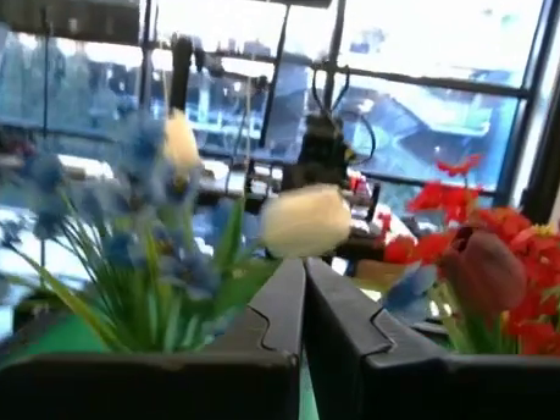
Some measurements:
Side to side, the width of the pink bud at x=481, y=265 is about 40 millimetres.
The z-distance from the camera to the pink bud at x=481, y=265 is 176 millimetres.
